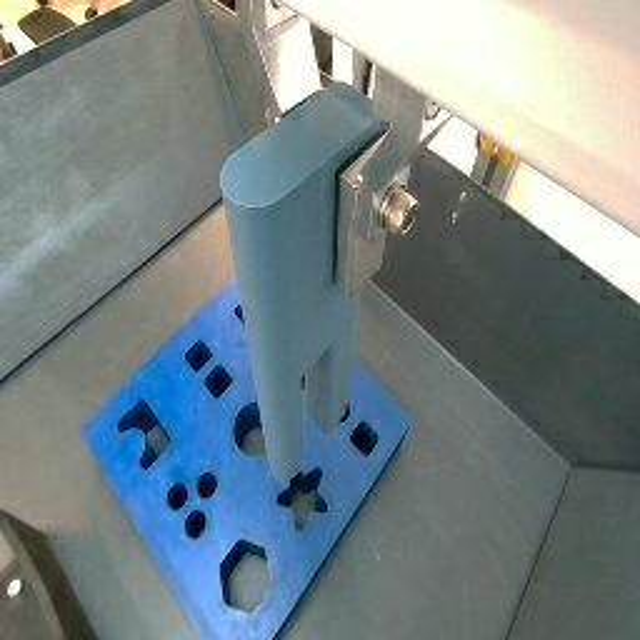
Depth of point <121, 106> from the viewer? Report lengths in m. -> 0.502 m.
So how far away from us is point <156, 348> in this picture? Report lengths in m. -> 0.467 m.
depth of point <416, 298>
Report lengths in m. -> 0.481 m.
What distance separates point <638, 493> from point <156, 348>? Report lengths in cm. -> 51.0 cm.
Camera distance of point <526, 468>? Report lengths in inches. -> 16.4 in.
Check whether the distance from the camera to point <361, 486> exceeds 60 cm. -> No.
